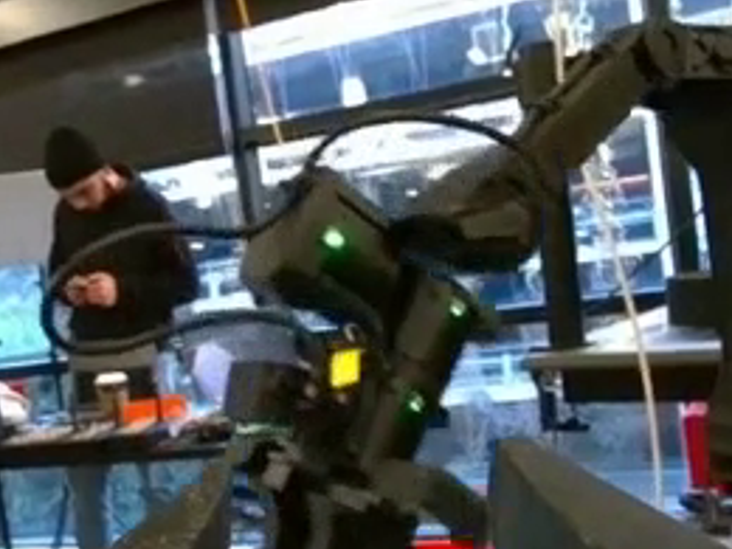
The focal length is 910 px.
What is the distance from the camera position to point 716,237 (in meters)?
0.670

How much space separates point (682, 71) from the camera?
0.613 meters

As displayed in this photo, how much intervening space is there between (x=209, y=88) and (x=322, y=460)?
10.616ft

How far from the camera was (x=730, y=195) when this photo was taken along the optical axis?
65.5 centimetres

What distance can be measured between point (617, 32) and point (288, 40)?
9.712 feet

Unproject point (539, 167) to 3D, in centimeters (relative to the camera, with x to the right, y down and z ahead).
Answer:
(9.8, -6.1, 54.7)

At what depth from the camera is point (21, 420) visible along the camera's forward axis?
2456 mm

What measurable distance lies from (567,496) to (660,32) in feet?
1.875

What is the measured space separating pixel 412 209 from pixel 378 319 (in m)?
0.065

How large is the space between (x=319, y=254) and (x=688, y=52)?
30.2 centimetres

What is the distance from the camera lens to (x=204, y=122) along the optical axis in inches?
139.33

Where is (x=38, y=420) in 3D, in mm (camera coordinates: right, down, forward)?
(-935, 417, 2489)

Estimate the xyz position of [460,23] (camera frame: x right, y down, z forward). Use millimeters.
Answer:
(320, -880, 3332)

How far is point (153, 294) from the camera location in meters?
2.892

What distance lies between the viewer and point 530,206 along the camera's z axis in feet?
1.731

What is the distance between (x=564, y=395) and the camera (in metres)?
1.185

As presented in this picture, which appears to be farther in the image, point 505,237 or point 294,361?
point 505,237

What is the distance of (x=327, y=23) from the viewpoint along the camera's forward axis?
3427mm

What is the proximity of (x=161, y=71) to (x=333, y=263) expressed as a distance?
10.747 feet
